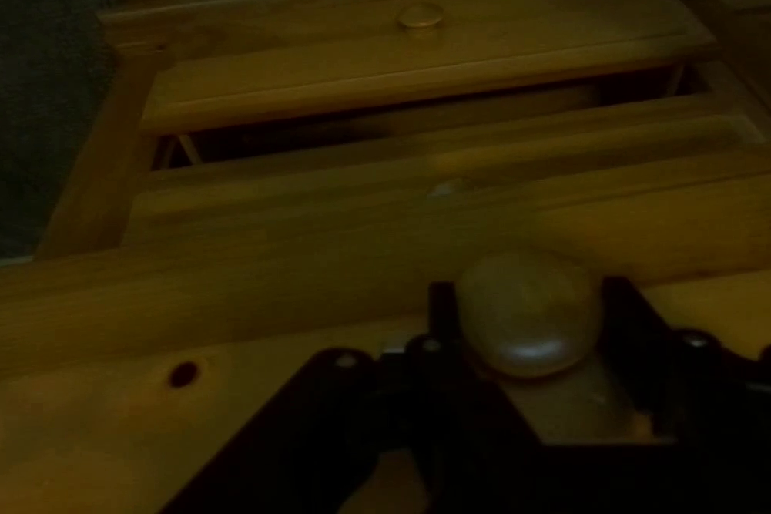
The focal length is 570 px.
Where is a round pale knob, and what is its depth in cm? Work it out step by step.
Pixel: (420, 18)
Endpoints: (398, 16), (443, 16)
Span in pixels = 443 - 398 = 45 px
Physical span ~ 4.6 cm
Distance from the camera = focal length * physical span / span in pixels = 570 * 4.6 / 45 = 58.3 cm
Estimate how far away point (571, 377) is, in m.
0.168
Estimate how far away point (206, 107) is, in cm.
50.0
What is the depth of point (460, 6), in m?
0.589
